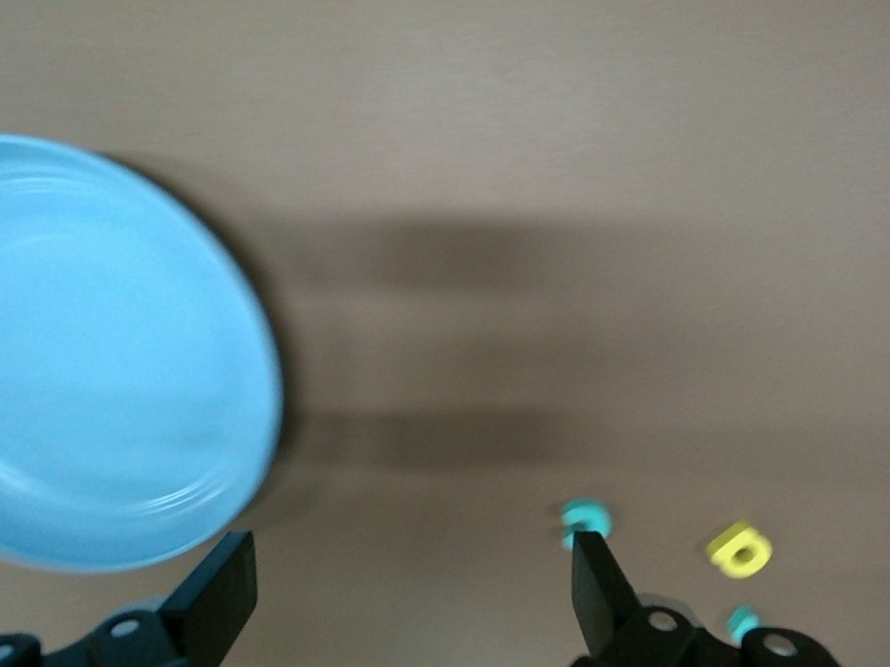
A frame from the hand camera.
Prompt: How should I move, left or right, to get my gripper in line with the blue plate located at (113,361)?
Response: left

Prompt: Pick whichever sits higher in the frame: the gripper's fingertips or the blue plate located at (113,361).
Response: the blue plate located at (113,361)

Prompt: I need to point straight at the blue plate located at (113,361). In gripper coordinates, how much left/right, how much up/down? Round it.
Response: 0.15 m to the left / 0.04 m up

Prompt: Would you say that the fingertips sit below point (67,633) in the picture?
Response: no

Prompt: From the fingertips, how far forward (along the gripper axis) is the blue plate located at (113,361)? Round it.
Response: 0.09 m

